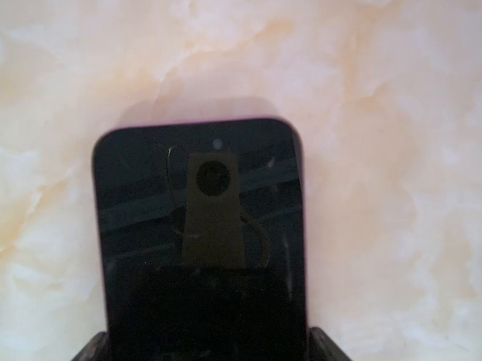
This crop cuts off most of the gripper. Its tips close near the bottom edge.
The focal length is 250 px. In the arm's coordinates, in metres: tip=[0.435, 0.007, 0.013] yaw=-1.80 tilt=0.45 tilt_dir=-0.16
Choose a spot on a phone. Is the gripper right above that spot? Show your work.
Phone: at (200, 197)
Where the gripper would land: (205, 343)
Offset right in the picture ~ -0.001 m
Offset up in the picture ~ 0.052 m
Picture right, in the arm's axes = (cos(yaw), sin(yaw)) = (cos(-1.80), sin(-1.80)) = (-0.227, -0.974)
Picture up, in the arm's axes = (-sin(yaw), cos(yaw)) = (0.974, -0.227)
Move = offset right * picture right + offset up * picture up = -0.001 * (-0.227, -0.974) + 0.052 * (0.974, -0.227) = (0.051, -0.011) m
Target = tip + move = (0.435, 0.007) + (0.051, -0.011) = (0.486, -0.004) m
Length of the move = sqrt(0.051**2 + (-0.011)**2) = 0.052 m
Lined up (within 0.02 m)? 0.052 >= 0.02, so no
